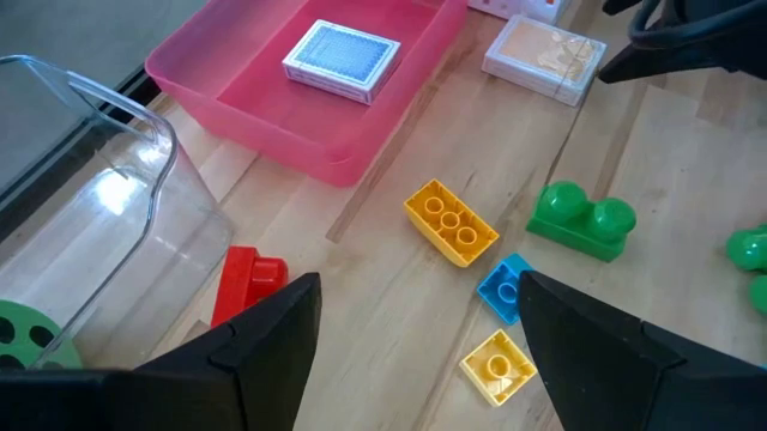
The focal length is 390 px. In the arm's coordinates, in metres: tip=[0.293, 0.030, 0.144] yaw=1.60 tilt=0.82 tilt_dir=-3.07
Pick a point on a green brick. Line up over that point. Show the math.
Green brick: pixel (587, 225)
Going straight down, the gripper lands at: (414, 360)
Offset right in the image ≈ 0.119 m
Offset up in the image ≈ 0.082 m
Image right, in the arm's axes = (cos(yaw), sin(yaw)) = (cos(1.60), sin(1.60)) = (-0.029, 1.000)
Image up, in the arm's axes = (-sin(yaw), cos(yaw)) = (-1.000, -0.029)
Move = offset right × image right + offset up × image up = 0.119 × (-0.029, 1.000) + 0.082 × (-1.000, -0.029) = (-0.085, 0.117) m
New position = tip + move = (0.293, 0.030) + (-0.085, 0.117) = (0.208, 0.147) m
Length of the move = √((-0.085)² + 0.117²) = 0.145 m
Already lined up (within 0.02 m)? 0.145 ≥ 0.02, so no
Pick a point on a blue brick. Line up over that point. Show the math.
Blue brick: pixel (499, 286)
Going straight down, the gripper lands at: (414, 360)
Offset right in the image ≈ 0.056 m
Offset up in the image ≈ 0.042 m
Image right, in the arm's axes = (cos(yaw), sin(yaw)) = (cos(1.60), sin(1.60)) = (-0.029, 1.000)
Image up, in the arm's axes = (-sin(yaw), cos(yaw)) = (-1.000, -0.029)
Move = offset right × image right + offset up × image up = 0.056 × (-0.029, 1.000) + 0.042 × (-1.000, -0.029) = (-0.044, 0.055) m
New position = tip + move = (0.293, 0.030) + (-0.044, 0.055) = (0.249, 0.085) m
Length of the move = √((-0.044)² + 0.055²) = 0.070 m
Already lined up (within 0.02 m)? 0.070 ≥ 0.02, so no
